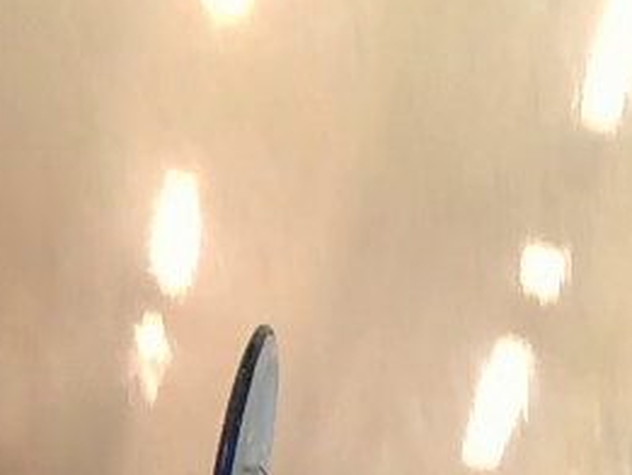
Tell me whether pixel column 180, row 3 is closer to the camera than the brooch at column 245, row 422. no
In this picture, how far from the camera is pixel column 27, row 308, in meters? 0.293 meters
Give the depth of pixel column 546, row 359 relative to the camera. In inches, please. 11.4 inches
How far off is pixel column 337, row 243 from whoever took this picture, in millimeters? 286 millimeters
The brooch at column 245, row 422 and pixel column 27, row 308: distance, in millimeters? 171 millimeters
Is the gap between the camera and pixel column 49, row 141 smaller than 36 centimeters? yes
